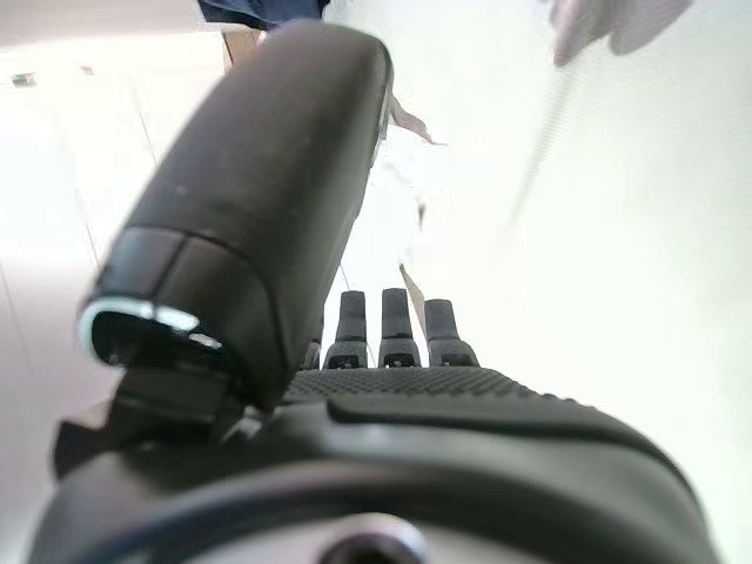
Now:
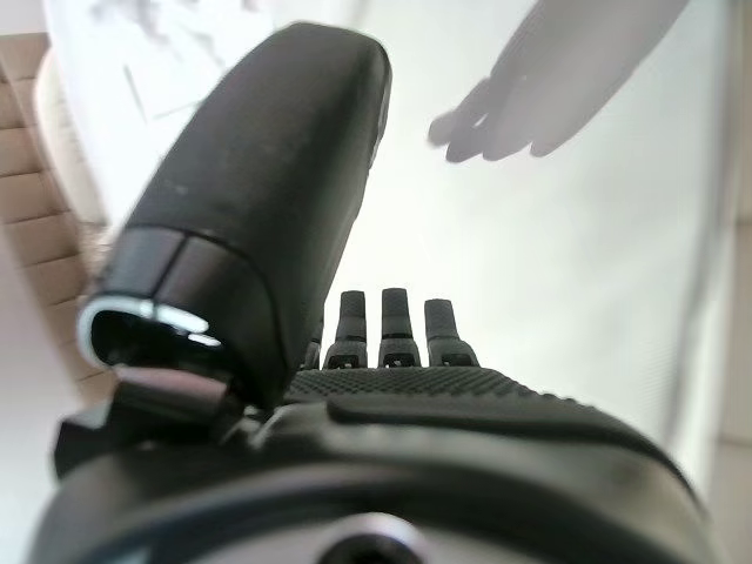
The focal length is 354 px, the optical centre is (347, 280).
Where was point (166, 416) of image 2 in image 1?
on the gripper
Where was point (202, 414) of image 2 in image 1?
on the gripper
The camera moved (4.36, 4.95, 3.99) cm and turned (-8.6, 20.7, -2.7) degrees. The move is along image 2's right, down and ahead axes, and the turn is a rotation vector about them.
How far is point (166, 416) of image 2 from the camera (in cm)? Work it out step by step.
In image 1: it moves with the camera, so can't triangulate
Depth ≈ 5.2 cm
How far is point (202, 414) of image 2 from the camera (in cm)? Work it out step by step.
In image 1: it moves with the camera, so can't triangulate
Depth ≈ 5.1 cm
